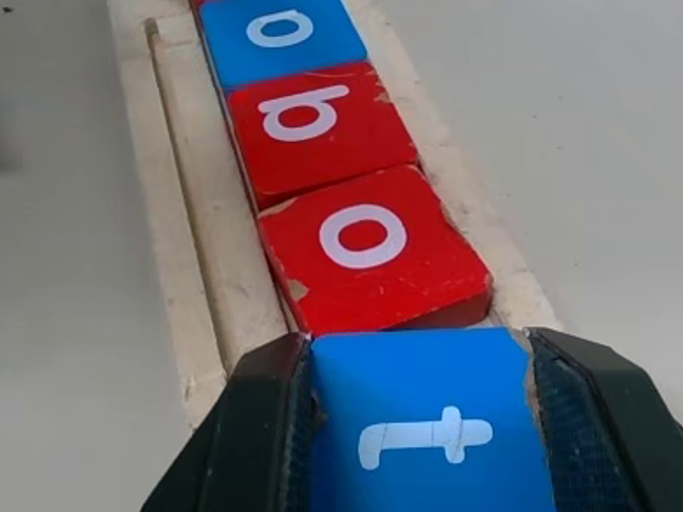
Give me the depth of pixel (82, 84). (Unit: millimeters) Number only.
157
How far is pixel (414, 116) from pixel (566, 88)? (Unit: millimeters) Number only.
35
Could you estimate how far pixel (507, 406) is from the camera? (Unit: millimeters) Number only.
90
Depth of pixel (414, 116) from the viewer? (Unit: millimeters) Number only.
144
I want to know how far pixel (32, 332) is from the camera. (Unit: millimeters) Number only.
118
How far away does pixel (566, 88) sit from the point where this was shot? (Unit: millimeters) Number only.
151
